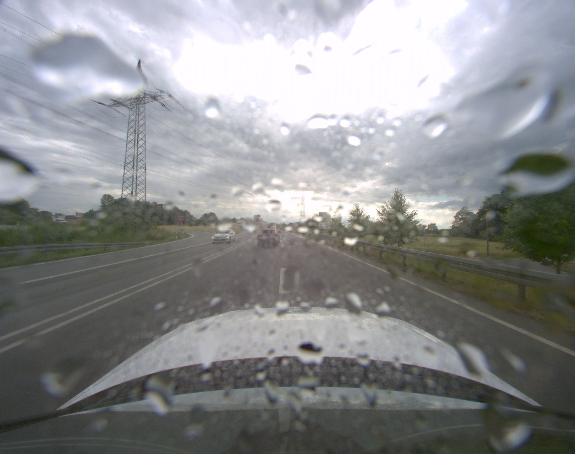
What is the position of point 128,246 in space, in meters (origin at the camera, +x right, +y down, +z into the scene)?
(-13.81, 1.77, 18.23)

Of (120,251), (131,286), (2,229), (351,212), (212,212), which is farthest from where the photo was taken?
(212,212)

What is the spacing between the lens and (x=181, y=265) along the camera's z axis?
934 centimetres

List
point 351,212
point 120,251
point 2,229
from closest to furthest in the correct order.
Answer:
point 120,251 → point 2,229 → point 351,212

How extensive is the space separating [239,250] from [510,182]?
14404 millimetres

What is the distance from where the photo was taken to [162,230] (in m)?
37.5

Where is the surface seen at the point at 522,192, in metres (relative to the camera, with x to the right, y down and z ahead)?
(8.52, -1.21, 7.93)

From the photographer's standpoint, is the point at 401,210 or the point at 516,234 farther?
the point at 401,210

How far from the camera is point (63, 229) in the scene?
20834mm

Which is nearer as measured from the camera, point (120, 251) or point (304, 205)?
point (120, 251)

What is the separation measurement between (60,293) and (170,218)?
120ft

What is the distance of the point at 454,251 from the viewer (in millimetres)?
28679

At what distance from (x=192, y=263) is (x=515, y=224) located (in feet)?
43.8

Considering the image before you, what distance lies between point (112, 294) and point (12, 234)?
875 inches

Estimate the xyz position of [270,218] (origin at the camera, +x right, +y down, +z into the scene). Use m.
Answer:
(-1.62, -0.55, 16.16)

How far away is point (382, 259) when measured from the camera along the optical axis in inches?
381

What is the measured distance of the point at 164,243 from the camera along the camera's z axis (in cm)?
2277

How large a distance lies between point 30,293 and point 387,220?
19631 mm

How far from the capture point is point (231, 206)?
139ft

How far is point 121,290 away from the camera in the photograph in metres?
5.36

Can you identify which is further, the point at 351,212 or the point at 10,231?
the point at 351,212

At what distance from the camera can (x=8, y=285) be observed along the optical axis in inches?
242

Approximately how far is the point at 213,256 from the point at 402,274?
924 centimetres
